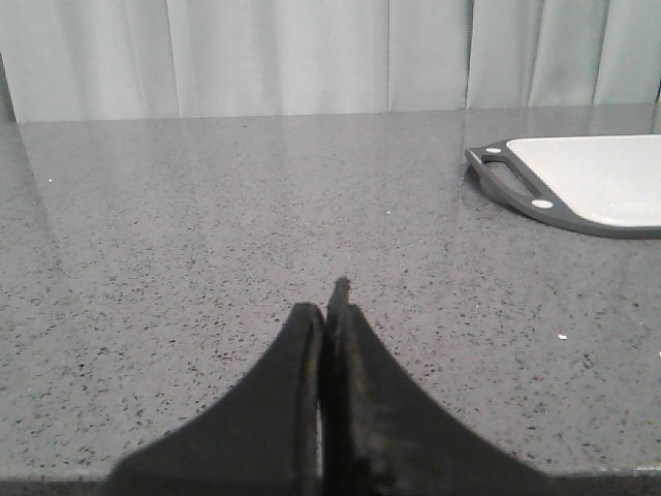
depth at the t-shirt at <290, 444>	No t-shirt in view
